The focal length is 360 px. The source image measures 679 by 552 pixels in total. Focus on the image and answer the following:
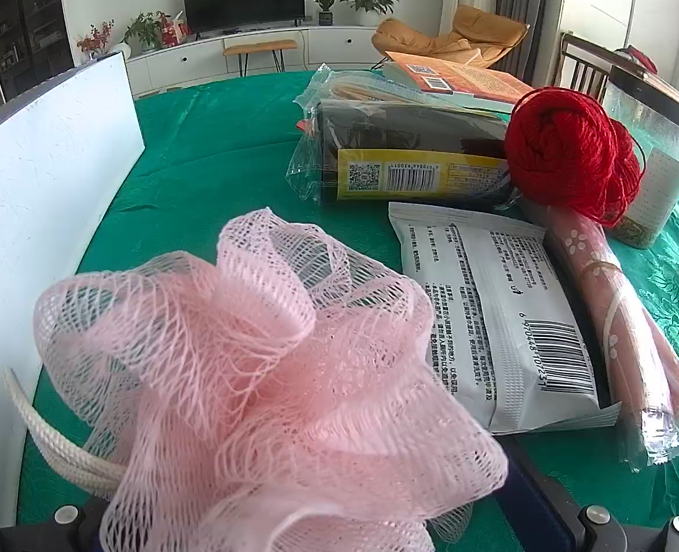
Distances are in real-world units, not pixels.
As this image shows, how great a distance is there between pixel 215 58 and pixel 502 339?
295.8 cm

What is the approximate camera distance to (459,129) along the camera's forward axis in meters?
0.182

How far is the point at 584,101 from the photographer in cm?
12.8

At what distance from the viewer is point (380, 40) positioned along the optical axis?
180.5cm

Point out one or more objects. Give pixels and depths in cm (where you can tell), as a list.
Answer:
- red yarn ball (569,151): 13.3 cm
- pink rolled bag (621,330): 11.6 cm
- pink mesh bath pouf (262,418)

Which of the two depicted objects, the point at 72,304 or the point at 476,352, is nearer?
the point at 72,304

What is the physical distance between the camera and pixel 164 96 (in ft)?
1.387

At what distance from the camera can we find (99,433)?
0.255 ft

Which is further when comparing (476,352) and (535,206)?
(535,206)

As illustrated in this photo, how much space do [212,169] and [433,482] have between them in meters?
0.254

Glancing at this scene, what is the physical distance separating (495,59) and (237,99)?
6.835 feet

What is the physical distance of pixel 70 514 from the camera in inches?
2.12

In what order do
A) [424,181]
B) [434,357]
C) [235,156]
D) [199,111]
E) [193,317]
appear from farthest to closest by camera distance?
[199,111]
[235,156]
[424,181]
[434,357]
[193,317]

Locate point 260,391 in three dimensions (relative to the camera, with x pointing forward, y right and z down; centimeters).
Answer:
(7.7, -1.8, 2.6)

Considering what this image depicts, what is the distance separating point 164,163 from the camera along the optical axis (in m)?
0.268

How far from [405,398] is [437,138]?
151mm

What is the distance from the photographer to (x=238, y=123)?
1.037ft

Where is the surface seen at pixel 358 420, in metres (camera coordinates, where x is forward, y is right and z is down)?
(0.074, 0.004, 0.031)
